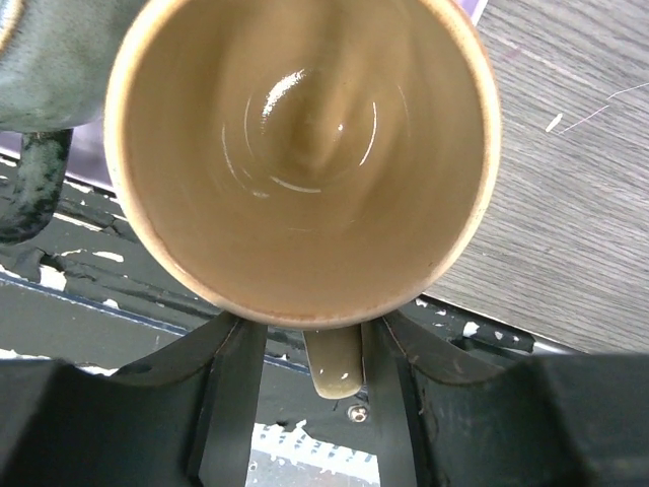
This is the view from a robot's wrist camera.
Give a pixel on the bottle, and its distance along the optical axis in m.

I can't find the bottle in this picture.

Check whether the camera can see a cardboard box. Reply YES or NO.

NO

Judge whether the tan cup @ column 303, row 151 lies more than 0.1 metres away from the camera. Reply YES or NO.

YES

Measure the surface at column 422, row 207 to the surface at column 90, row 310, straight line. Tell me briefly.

Best guess: 0.179 metres.

